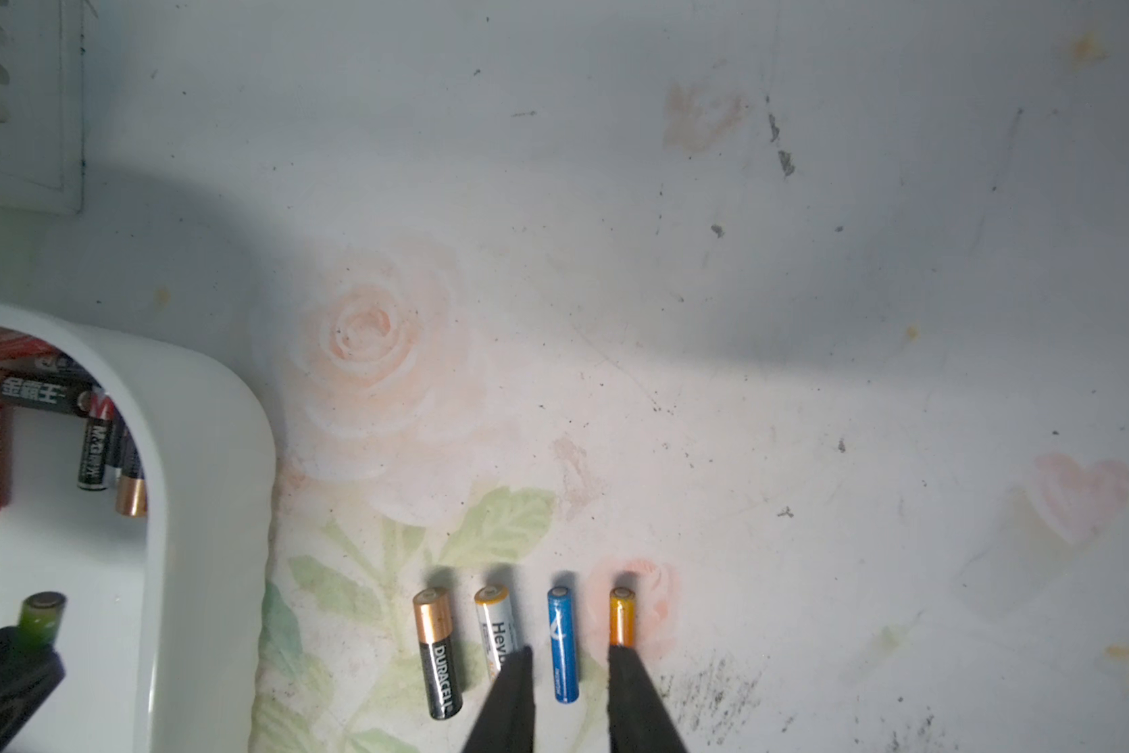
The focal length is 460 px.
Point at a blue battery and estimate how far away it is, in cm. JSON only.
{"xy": [560, 594], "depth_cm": 18.5}
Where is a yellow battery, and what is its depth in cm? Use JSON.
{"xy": [623, 597], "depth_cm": 18.4}
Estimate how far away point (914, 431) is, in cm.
17.6
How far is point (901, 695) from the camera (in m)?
0.186
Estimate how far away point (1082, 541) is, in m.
0.175
